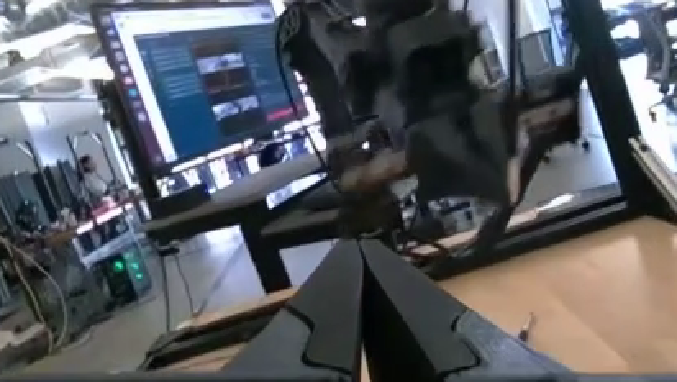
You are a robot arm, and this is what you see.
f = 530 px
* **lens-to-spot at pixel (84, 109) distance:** 17.4ft
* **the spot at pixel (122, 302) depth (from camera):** 15.1ft
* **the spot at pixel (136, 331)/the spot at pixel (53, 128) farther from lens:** The spot at pixel (53, 128)
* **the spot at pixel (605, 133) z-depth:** 2.4ft
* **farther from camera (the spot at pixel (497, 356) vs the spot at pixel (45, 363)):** The spot at pixel (45, 363)
